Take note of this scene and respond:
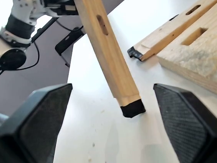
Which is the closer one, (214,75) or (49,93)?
(49,93)

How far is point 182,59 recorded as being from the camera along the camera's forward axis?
6.05 inches

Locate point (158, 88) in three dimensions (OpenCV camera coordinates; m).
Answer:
(0.040, 0.006, 0.093)

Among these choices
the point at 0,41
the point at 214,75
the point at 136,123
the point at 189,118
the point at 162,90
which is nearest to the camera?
the point at 189,118

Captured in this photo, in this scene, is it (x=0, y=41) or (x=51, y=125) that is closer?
(x=51, y=125)

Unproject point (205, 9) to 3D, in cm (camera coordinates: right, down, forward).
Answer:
(16.7, -12.3, 19.8)

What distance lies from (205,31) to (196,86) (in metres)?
0.09

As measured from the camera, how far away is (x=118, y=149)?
5.89 inches

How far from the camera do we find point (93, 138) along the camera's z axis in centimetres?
18.4

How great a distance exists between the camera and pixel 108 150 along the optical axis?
0.16 metres

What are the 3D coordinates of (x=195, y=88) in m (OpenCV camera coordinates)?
(0.108, 0.009, 0.144)

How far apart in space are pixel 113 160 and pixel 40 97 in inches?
5.04

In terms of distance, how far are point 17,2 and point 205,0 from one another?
0.39 meters

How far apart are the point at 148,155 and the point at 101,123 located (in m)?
0.09

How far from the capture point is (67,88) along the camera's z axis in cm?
9.2

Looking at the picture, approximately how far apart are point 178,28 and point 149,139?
19.5 centimetres

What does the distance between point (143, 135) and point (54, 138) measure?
11.0 cm

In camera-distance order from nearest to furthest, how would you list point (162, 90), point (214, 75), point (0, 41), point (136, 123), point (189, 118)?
point (189, 118), point (162, 90), point (214, 75), point (136, 123), point (0, 41)

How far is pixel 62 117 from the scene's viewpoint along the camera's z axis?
0.08 meters

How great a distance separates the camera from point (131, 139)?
149 mm

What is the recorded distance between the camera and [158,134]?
0.14 m

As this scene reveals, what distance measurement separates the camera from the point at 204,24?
0.17 metres
